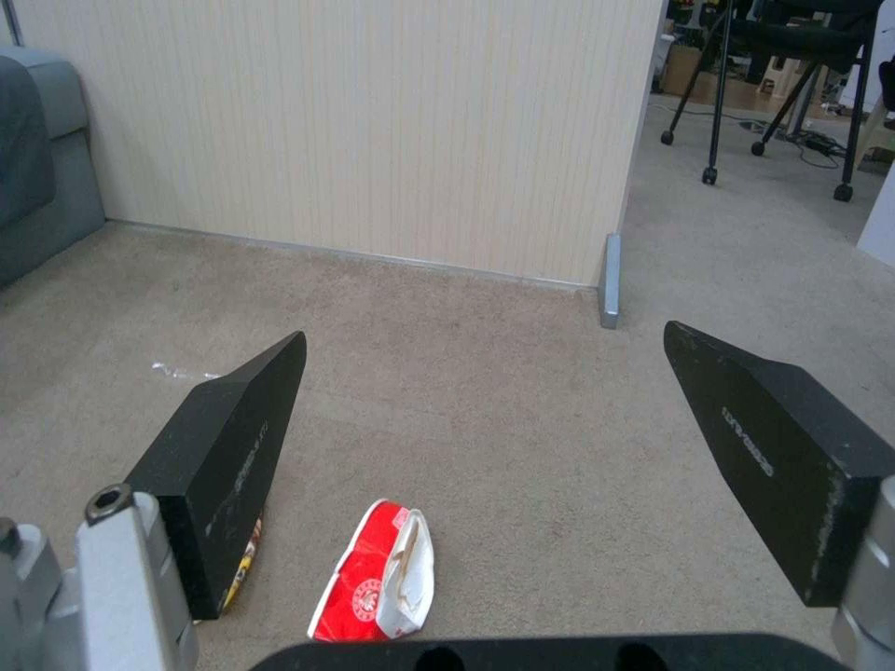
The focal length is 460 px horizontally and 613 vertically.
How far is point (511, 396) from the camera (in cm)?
79.4
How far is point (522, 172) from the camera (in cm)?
100.2
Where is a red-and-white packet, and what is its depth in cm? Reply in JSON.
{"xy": [378, 595], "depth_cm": 50.2}
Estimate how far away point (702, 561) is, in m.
0.591
